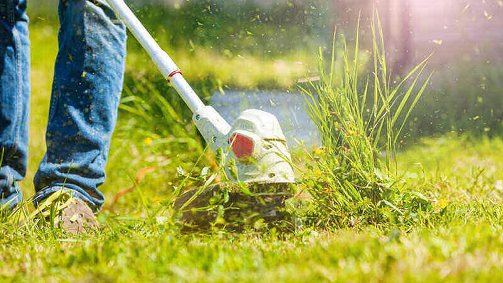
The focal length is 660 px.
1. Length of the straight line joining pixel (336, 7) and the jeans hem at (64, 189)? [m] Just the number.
0.86
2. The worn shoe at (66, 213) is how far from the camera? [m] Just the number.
1.62
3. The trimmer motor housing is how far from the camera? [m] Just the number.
1.51
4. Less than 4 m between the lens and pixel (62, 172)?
Yes
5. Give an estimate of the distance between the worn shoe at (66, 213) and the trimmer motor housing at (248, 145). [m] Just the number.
0.49
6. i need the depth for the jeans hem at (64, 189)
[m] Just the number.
1.70
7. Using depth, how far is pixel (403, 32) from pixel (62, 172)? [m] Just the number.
0.99
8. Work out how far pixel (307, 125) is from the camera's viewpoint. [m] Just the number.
1.79
